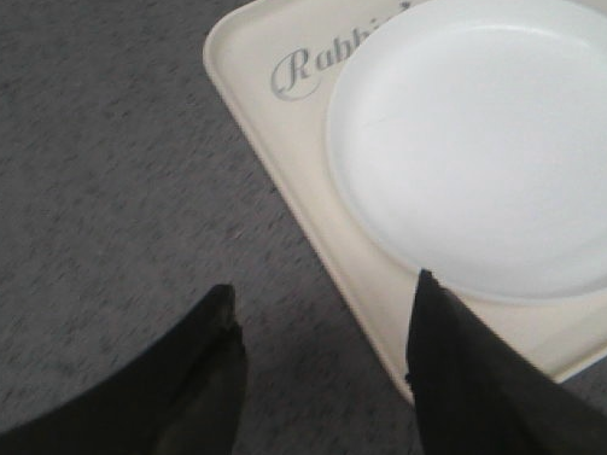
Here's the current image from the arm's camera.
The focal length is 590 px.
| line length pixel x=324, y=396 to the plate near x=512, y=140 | 6.4 in |
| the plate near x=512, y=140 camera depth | 12.2 in |
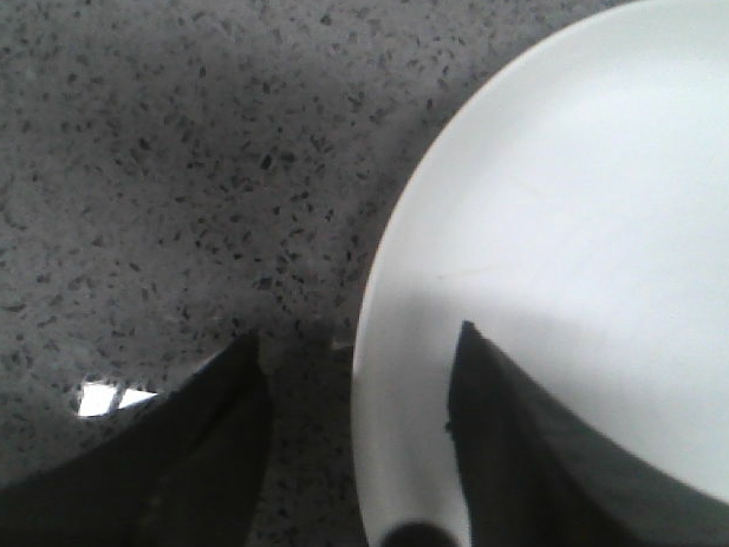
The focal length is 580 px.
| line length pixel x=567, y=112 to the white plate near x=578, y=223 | 1.1 in |
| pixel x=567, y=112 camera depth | 5.6 in |
